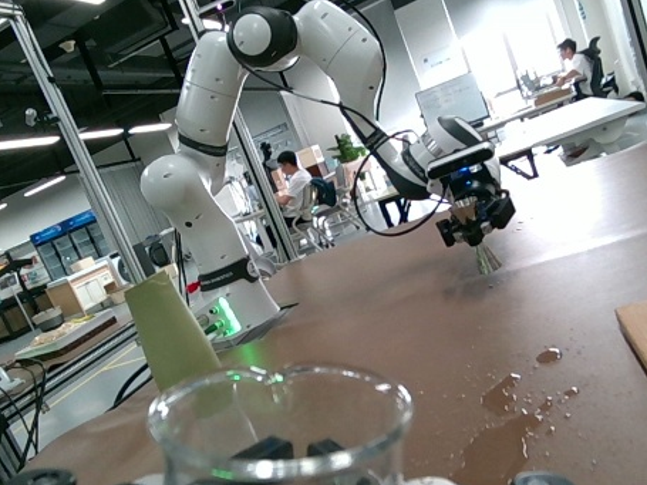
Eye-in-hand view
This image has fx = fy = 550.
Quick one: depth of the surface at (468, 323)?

0.753 m.

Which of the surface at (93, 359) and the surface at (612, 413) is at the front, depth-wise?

The surface at (612, 413).

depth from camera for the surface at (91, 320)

2.024 m.

